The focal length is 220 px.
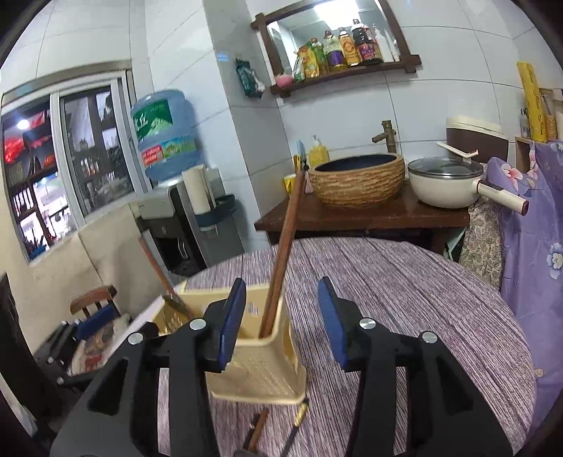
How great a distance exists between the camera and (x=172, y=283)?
101.3cm

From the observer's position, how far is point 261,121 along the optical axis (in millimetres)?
923

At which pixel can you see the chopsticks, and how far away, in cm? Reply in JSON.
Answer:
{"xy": [285, 245], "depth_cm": 17.8}

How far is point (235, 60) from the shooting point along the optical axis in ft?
2.446

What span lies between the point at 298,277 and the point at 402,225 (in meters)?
0.370

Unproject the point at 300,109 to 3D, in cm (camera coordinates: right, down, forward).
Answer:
(10.1, -61.4, 100.1)

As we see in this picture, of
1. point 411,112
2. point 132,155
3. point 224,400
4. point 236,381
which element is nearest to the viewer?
point 236,381

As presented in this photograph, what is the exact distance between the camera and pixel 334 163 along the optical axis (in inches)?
36.72

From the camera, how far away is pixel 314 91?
921 mm

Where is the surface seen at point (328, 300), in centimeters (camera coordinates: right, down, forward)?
(2.3, 3.4, 9.7)

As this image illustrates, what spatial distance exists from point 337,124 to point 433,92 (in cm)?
52.4

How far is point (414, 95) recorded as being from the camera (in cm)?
70.8

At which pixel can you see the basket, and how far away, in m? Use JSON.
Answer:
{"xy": [260, 373], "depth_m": 0.168}

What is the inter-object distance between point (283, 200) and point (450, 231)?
0.760 meters

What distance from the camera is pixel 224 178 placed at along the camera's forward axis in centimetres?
91.4

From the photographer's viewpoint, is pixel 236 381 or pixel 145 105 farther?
pixel 145 105

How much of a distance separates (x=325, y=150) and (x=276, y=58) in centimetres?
58.0

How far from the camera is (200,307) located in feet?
0.745

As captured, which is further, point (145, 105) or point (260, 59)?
point (260, 59)
